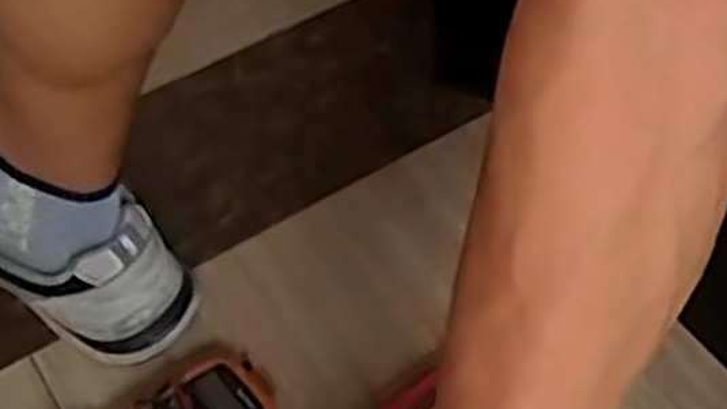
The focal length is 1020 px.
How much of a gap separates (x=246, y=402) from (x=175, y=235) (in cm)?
14.6

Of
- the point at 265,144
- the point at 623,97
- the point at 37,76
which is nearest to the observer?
the point at 623,97

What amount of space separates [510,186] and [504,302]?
37mm

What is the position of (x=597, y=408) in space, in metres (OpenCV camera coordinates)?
(0.076, 0.066, 0.326)

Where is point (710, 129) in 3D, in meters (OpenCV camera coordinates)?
(0.103, -0.022, 0.300)

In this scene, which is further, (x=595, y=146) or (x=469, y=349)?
(x=469, y=349)

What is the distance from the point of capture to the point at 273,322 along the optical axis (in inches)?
26.65

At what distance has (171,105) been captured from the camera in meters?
0.751

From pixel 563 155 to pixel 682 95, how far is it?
0.038 meters

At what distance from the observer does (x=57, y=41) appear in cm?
45.2

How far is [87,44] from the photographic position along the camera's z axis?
0.456 metres

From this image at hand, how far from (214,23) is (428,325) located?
0.308 m

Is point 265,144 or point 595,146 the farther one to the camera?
point 265,144

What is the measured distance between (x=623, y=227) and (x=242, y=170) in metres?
0.460

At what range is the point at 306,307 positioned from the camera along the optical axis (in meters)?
0.681

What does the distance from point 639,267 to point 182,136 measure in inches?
19.08

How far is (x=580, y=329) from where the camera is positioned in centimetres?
31.5

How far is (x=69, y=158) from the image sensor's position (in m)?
0.525

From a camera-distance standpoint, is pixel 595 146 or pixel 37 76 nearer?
pixel 595 146

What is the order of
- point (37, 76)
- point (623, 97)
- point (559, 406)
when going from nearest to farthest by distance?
point (623, 97)
point (559, 406)
point (37, 76)

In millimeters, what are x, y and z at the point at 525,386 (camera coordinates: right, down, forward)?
(51, 58, 320)

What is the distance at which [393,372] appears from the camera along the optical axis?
26.37 inches

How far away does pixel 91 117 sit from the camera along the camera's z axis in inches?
19.80
